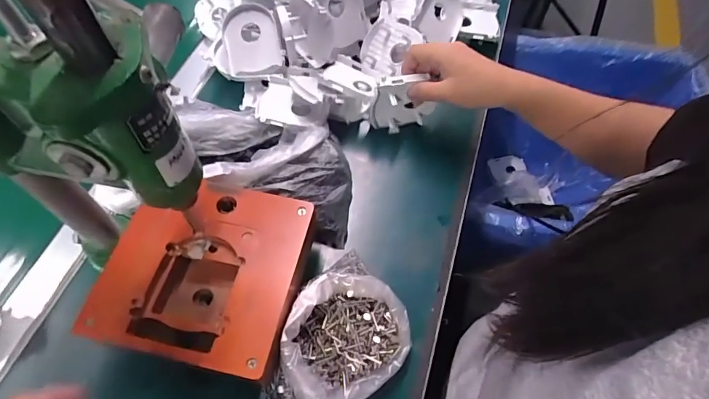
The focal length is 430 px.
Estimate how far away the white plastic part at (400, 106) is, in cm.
48.6
